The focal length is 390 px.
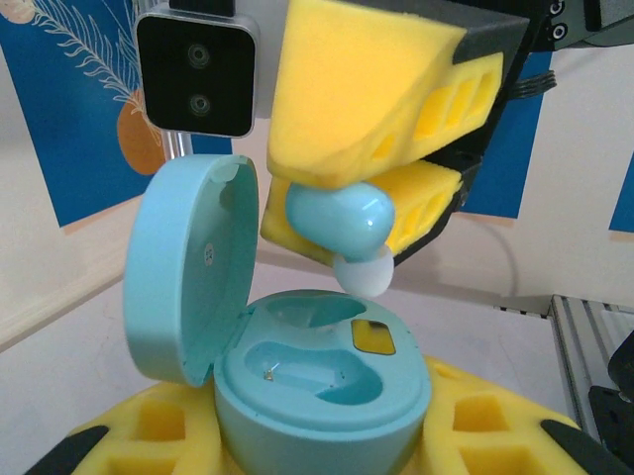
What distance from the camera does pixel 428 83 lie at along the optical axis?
0.068 m

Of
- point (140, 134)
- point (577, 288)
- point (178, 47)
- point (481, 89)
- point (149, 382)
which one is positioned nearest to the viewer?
point (481, 89)

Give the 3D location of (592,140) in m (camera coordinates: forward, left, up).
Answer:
(0.540, -0.385, 0.134)

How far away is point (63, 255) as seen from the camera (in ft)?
2.042

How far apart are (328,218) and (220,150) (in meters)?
0.770

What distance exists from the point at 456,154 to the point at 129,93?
0.728 meters

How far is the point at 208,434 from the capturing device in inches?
2.64

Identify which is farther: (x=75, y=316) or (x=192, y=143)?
(x=192, y=143)

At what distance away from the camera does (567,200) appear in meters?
0.582

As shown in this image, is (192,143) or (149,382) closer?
(149,382)

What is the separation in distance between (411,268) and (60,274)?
1.962ft

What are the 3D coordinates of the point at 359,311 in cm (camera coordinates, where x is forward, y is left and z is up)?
(9.7, -1.0, -1.9)

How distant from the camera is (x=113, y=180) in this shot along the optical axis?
0.693m

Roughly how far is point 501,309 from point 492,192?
191 mm

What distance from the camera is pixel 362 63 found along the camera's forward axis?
0.222 feet

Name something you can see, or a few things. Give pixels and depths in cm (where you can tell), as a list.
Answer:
- light blue earbud (337,220): 6.7 cm
- light blue charging case (322,391)

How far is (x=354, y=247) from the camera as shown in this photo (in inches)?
2.68

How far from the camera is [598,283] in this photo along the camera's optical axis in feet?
2.007
